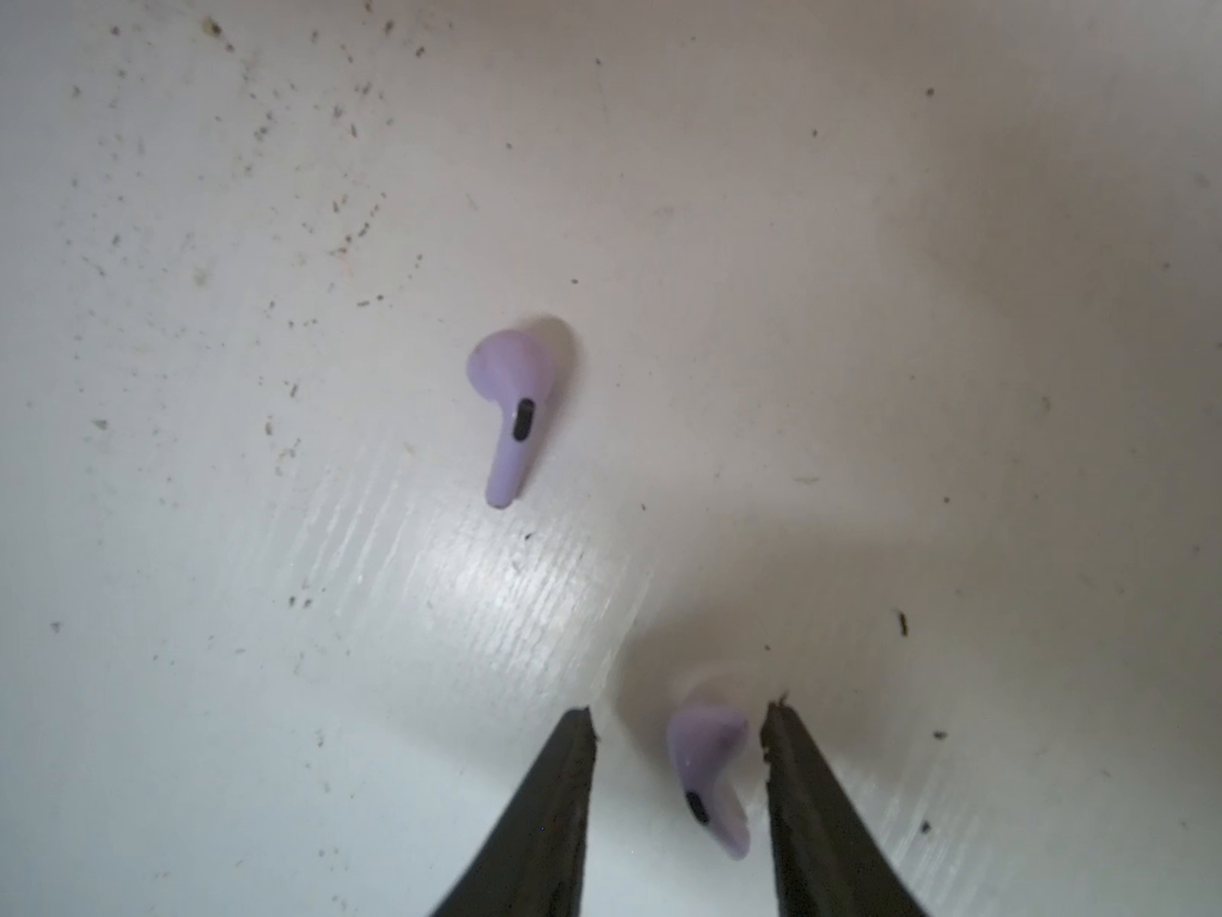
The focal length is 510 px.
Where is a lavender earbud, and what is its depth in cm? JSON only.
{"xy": [708, 730], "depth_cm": 10.4}
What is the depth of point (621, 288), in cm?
10.3
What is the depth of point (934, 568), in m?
0.105
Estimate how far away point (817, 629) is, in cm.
10.7
